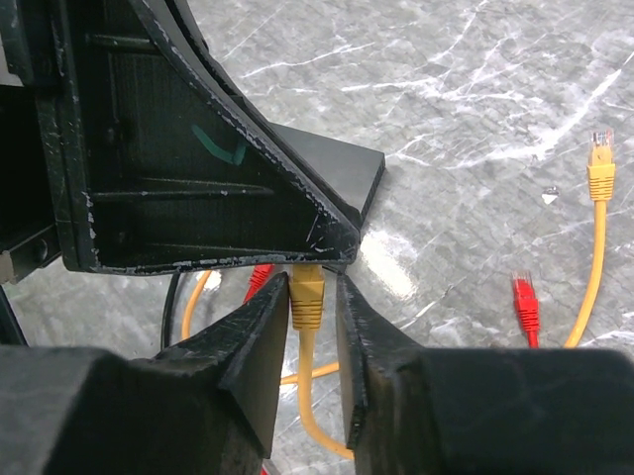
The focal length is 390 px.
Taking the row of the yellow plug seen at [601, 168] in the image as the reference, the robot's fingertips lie below it.
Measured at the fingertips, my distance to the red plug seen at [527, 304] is 18.8 cm.
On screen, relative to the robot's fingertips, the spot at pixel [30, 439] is lower.
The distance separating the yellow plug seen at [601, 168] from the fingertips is 20.3 cm.
